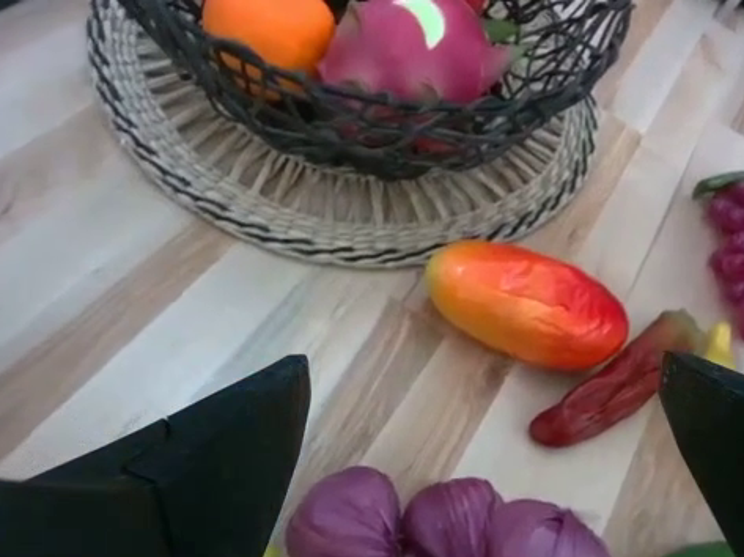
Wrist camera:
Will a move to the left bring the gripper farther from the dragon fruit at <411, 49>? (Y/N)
N
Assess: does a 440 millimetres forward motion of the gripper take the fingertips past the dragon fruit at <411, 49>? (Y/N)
Y
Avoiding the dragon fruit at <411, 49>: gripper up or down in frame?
down
